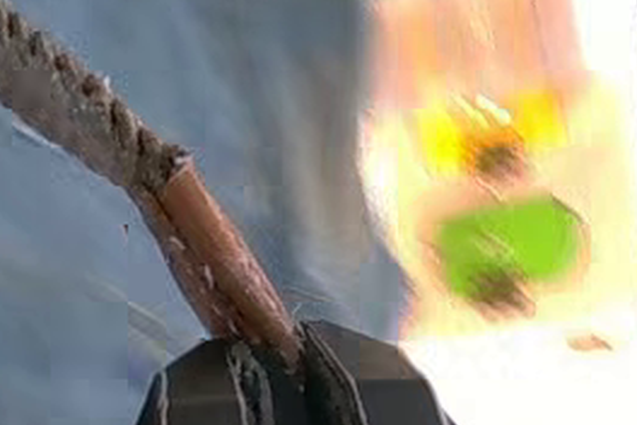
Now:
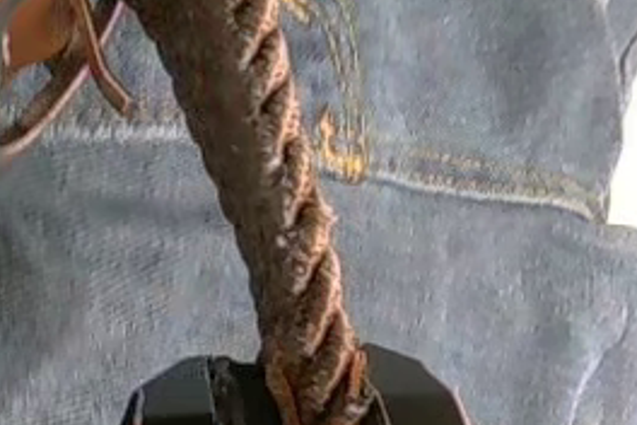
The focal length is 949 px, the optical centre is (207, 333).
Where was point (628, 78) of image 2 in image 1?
hidden
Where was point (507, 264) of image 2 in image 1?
out of view
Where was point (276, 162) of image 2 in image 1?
moved
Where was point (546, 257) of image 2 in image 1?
out of view
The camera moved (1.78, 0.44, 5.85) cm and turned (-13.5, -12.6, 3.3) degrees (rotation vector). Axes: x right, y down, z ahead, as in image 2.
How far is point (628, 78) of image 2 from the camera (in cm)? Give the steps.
Same point in image 1: hidden, so can't triangulate
Estimated depth: about 36.8 cm
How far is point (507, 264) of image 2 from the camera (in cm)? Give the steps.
Same point in image 1: out of view, so can't triangulate
Estimated depth: about 25.8 cm
